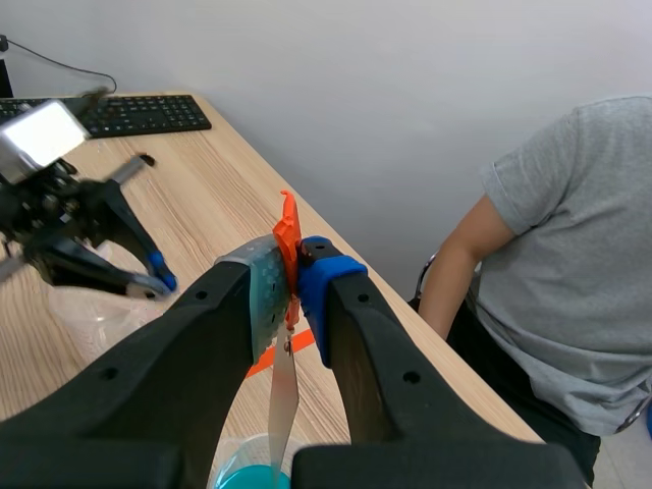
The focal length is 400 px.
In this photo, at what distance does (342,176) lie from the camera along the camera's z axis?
101.0 centimetres

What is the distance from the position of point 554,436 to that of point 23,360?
2.587 ft

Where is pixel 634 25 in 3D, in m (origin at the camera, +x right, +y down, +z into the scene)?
(0.581, -0.417, 0.758)

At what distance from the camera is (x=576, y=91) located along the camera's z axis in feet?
2.755

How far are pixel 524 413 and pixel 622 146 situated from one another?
48.2 centimetres

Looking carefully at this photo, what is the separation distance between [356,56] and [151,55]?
438mm

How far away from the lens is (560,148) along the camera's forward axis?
66.9 cm

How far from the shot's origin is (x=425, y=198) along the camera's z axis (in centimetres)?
103.5

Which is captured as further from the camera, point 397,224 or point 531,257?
point 397,224

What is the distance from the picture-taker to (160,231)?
567mm

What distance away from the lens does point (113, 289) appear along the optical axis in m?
0.275

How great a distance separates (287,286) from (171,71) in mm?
898

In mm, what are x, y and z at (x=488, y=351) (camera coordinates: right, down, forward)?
(301, 211, 765)

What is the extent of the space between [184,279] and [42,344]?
0.544 ft

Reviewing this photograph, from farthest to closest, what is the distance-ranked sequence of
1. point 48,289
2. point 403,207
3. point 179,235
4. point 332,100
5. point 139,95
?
point 403,207, point 332,100, point 139,95, point 179,235, point 48,289

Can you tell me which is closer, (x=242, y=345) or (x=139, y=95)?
(x=242, y=345)

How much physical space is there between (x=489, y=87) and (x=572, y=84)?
0.559 ft

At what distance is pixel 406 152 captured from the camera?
95.7 centimetres

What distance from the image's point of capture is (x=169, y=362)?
71mm

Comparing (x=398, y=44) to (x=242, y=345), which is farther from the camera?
(x=398, y=44)

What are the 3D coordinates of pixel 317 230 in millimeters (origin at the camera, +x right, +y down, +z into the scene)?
(-24, -19, 661)

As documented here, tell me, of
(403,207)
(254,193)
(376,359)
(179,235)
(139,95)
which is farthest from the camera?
(403,207)

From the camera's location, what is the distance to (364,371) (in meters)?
0.074
